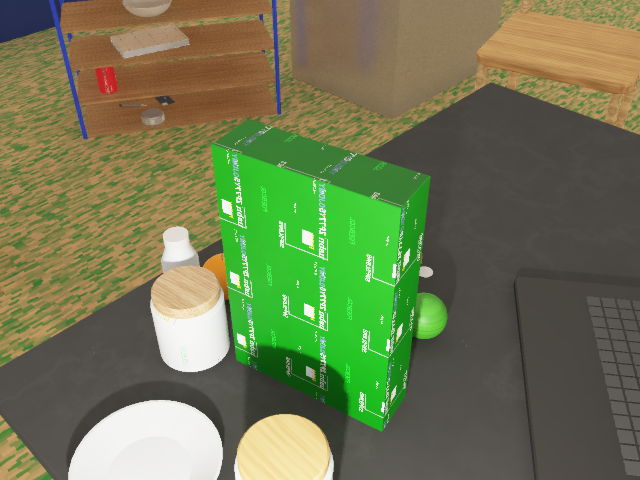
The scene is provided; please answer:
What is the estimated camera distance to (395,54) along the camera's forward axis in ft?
8.069

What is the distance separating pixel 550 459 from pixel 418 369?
17.8 cm

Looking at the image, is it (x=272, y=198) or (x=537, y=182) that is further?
(x=537, y=182)

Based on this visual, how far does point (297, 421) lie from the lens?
61.9 cm

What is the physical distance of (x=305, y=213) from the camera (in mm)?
621

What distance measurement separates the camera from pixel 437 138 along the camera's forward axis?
1236 mm

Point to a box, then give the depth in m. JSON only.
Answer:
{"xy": [321, 265], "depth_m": 0.648}

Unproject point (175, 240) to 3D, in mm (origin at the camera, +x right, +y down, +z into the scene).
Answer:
(-170, 1, 807)

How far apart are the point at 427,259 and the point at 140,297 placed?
39.9 centimetres

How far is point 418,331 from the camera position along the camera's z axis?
82.2 centimetres

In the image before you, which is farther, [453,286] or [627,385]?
[453,286]

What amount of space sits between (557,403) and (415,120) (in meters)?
1.972

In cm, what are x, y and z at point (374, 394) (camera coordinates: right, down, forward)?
(5.7, 16.1, 71.4)

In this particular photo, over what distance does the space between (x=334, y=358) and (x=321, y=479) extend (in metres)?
0.157

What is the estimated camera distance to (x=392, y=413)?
0.756 m

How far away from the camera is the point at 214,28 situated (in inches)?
104.10

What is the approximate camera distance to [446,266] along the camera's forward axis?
0.959 m

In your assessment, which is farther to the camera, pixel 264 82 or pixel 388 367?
pixel 264 82
